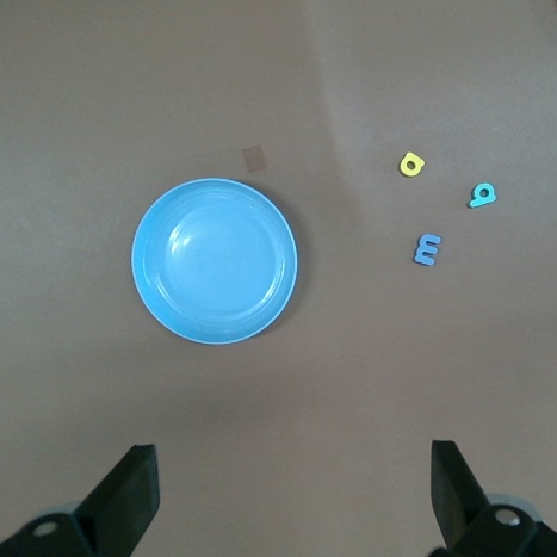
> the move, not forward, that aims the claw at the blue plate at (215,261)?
126 mm left and 44 mm up.
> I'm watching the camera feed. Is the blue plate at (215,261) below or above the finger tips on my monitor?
Above.
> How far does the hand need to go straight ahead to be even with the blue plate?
409 mm forward.
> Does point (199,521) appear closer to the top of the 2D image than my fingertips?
No.
